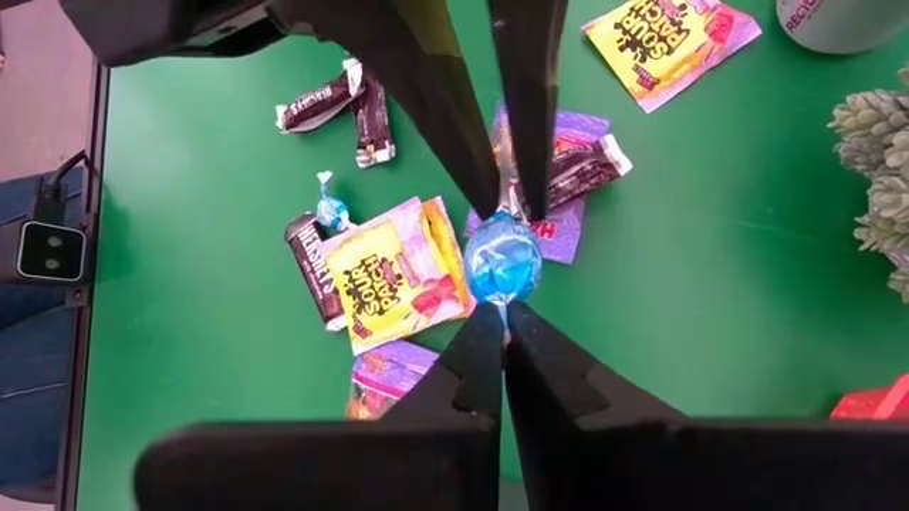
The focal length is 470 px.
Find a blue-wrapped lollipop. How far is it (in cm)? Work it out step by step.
Position in the image: (333, 215)
Edges: (319, 174), (337, 230)
Span in the image = sqrt((337 - 319)^2 + (230 - 174)^2) = 59 px
Real span: about 4.1 cm
Depth = focal length * real span / span in the image = 470 * 4.1 / 59 = 32.7 cm
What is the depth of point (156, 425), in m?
0.345
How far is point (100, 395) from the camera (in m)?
0.363
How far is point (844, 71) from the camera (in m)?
0.265
